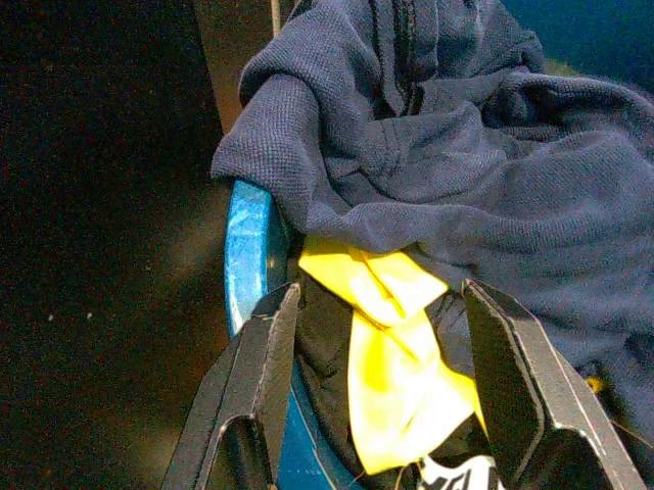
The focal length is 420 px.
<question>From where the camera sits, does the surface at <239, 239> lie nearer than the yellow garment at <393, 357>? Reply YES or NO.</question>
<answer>YES</answer>
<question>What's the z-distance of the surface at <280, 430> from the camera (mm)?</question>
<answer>Maybe 83 mm.</answer>
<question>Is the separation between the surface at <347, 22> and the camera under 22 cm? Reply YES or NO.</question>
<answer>YES</answer>
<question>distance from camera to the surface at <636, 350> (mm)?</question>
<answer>That's 160 mm.</answer>
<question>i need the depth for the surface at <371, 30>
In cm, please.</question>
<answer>Depth: 16 cm.</answer>
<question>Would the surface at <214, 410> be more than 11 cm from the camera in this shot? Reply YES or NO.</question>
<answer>NO</answer>
